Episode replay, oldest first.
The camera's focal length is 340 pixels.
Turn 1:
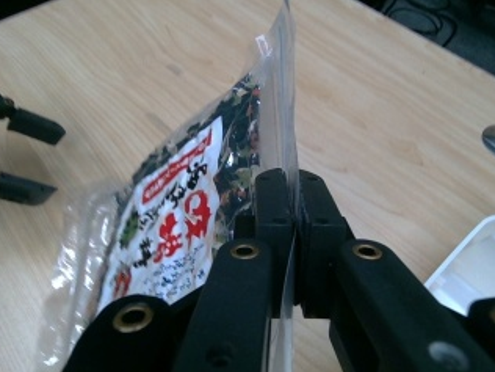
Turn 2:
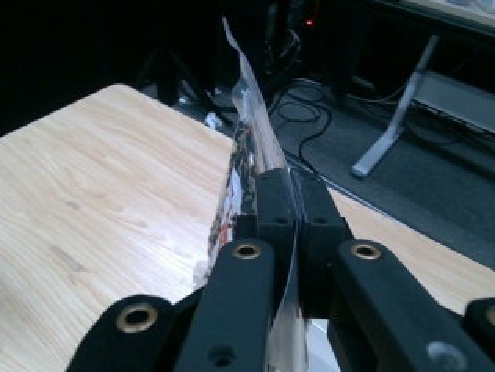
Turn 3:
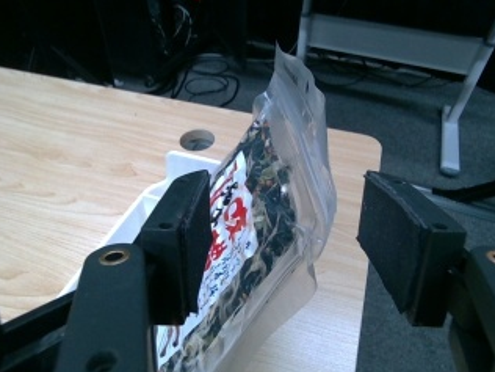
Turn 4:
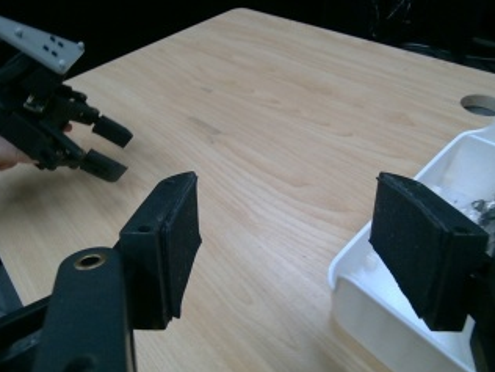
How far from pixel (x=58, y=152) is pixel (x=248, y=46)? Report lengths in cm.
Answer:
That's roughly 40 cm.
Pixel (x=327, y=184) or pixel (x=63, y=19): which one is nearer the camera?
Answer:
Should be pixel (x=327, y=184).
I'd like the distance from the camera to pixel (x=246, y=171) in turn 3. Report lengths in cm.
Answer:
I'd say 21 cm.
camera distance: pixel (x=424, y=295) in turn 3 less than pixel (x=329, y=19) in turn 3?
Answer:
yes
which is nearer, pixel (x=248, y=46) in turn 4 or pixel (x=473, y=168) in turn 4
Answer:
It looks like pixel (x=473, y=168) in turn 4 is nearer.
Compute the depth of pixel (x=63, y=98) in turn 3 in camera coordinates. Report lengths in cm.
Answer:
About 57 cm from the camera.
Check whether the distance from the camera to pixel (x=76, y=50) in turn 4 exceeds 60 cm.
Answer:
no
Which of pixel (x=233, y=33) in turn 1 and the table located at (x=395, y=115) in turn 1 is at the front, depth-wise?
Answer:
The table located at (x=395, y=115) in turn 1 is closer to the camera.
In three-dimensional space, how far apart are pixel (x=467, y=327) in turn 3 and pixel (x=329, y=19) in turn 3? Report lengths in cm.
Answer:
I'd say 158 cm.
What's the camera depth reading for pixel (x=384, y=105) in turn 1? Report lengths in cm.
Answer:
Around 37 cm.
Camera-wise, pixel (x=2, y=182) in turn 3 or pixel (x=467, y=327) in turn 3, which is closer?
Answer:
Pixel (x=467, y=327) in turn 3 sits closer.
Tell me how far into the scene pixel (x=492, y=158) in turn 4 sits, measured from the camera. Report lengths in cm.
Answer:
Maybe 28 cm.
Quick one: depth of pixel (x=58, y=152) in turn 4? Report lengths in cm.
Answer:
It's 31 cm away.
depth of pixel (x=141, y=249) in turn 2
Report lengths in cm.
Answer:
Depth: 46 cm.
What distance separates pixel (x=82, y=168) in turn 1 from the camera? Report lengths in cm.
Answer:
It's 33 cm away.
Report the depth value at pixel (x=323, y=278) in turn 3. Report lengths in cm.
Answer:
33 cm or so.
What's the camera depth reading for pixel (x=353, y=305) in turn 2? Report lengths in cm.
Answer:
About 6 cm from the camera.
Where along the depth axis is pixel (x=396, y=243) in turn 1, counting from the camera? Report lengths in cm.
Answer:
Approximately 28 cm.
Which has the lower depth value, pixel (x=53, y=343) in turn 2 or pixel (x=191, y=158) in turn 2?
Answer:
Going with pixel (x=53, y=343) in turn 2.
